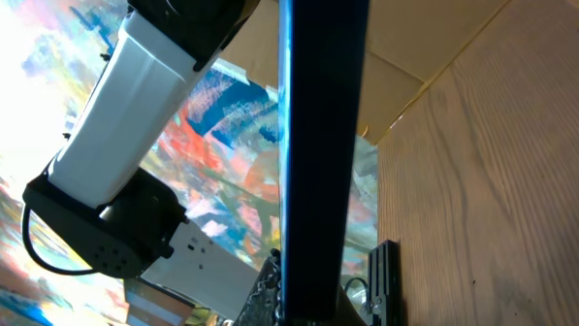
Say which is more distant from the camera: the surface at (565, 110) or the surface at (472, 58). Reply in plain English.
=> I'd go with the surface at (472, 58).
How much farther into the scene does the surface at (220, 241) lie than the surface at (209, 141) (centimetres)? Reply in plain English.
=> Depth difference is 41.6 cm.
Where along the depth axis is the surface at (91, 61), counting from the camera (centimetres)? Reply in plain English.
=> 89.0 cm.
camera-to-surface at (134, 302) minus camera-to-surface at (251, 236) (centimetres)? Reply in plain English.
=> Around 50.8 cm deeper.
